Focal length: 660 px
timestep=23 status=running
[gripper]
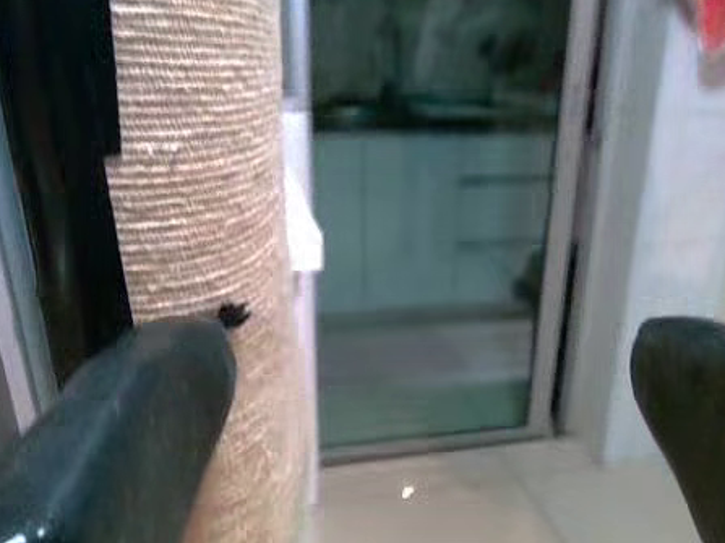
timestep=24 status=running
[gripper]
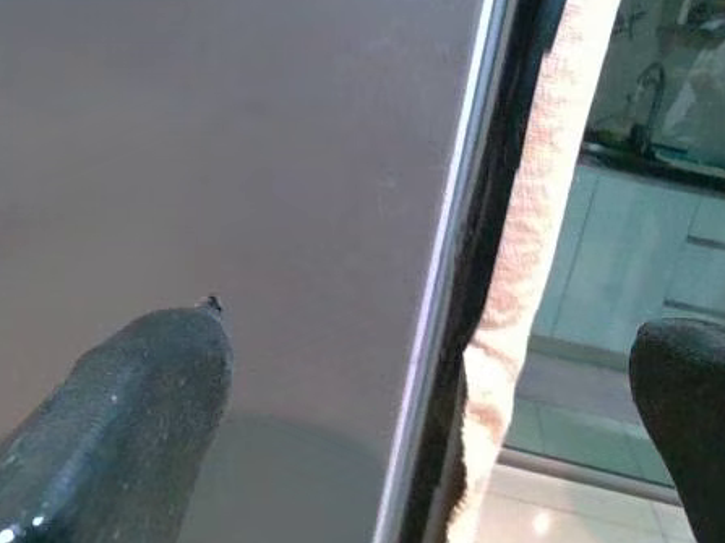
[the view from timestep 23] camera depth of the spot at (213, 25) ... 10.2 cm
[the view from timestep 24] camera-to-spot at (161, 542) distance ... 7.5 cm
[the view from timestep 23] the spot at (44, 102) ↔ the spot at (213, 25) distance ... 2.7 cm
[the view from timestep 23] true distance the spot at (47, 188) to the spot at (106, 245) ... 1.2 cm
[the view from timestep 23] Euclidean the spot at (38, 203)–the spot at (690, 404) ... 9.5 cm
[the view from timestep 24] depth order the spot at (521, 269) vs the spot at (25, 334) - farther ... The spot at (25, 334)
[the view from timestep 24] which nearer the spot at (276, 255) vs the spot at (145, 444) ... The spot at (145, 444)
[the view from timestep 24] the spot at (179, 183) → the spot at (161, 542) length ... 21.2 cm
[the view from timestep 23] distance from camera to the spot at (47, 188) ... 9.7 cm
